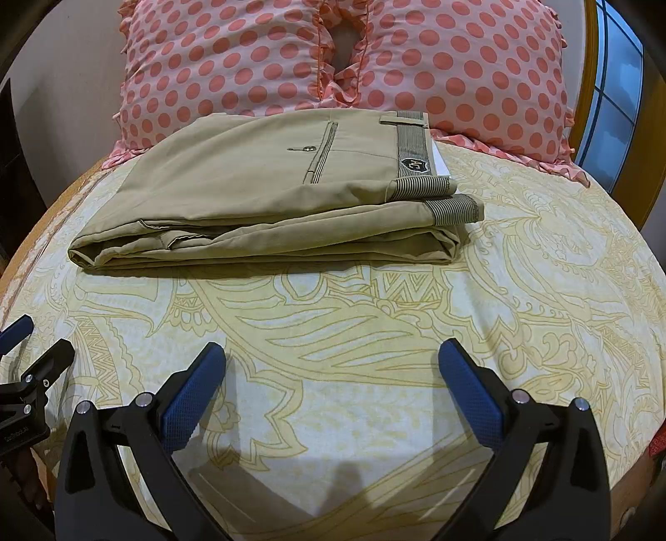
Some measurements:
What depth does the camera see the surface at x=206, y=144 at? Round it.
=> The estimated depth of the surface at x=206, y=144 from the camera is 22 centimetres.
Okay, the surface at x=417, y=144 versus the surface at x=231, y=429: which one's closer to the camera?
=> Between the surface at x=417, y=144 and the surface at x=231, y=429, the one that comes first in depth is the surface at x=231, y=429.
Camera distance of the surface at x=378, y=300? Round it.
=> Judging by eye, the surface at x=378, y=300 is 14 centimetres from the camera.
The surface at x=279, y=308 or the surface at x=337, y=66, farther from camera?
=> Of the surface at x=279, y=308 and the surface at x=337, y=66, the one farther from the camera is the surface at x=337, y=66.
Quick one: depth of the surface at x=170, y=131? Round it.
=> The surface at x=170, y=131 has a depth from the camera of 33 centimetres.
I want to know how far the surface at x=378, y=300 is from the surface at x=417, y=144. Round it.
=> The real-world distance between the surface at x=378, y=300 and the surface at x=417, y=144 is approximately 18 centimetres.
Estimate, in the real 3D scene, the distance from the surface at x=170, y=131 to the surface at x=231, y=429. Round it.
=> The direct distance between the surface at x=170, y=131 and the surface at x=231, y=429 works out to 46 centimetres.
